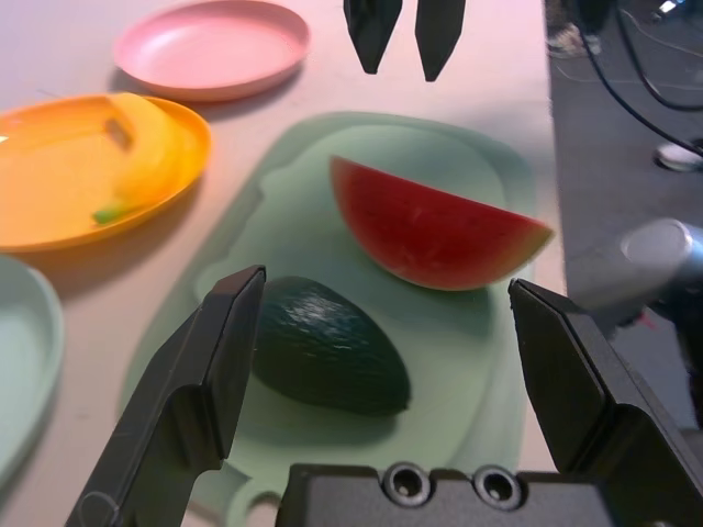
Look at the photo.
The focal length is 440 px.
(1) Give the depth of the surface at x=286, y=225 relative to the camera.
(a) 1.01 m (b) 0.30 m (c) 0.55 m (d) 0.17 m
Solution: b
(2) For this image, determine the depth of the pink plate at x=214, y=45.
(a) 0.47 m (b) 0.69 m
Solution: a
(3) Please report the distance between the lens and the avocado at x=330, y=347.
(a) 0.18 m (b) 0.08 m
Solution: a
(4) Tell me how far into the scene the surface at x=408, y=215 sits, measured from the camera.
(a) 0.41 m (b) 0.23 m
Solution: b
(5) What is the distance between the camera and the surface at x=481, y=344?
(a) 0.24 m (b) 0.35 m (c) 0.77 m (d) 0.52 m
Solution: a
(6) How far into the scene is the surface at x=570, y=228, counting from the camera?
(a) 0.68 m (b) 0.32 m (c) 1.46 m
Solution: c
